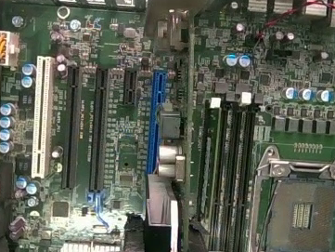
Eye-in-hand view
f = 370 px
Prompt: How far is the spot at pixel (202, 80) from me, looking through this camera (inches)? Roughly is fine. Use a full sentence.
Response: The spot at pixel (202, 80) has a depth from the camera of 11 in.

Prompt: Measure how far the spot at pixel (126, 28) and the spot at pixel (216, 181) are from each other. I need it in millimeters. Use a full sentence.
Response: In the real scene, the spot at pixel (126, 28) and the spot at pixel (216, 181) are separated by 131 mm, point to point.

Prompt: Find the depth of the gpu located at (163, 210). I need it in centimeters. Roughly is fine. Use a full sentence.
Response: The camera is separated from the gpu located at (163, 210) by 14 cm.

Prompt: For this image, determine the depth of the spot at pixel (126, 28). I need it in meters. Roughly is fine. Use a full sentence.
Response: The spot at pixel (126, 28) lies at roughly 0.26 m from the camera.

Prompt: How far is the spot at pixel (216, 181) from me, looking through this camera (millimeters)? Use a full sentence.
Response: The spot at pixel (216, 181) is at a depth of 276 mm.

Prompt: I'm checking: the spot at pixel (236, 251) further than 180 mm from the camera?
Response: yep

